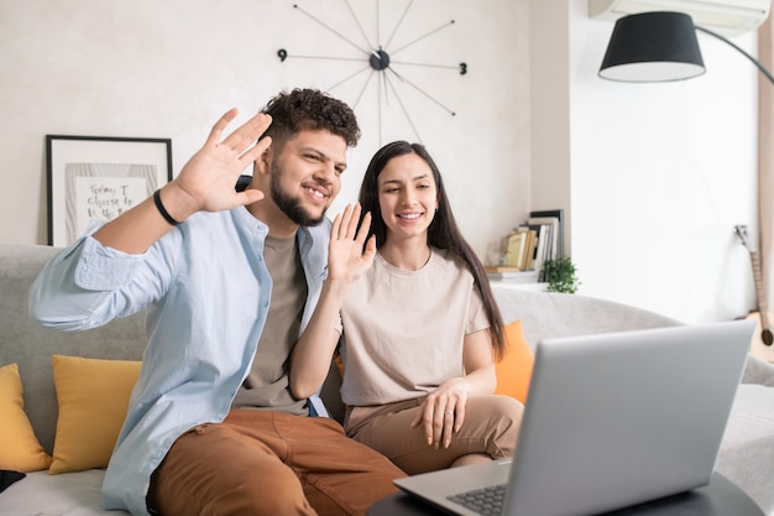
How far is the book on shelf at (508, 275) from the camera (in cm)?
386.5
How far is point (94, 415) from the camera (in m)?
1.878
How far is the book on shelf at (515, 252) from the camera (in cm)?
395.9
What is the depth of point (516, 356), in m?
2.303
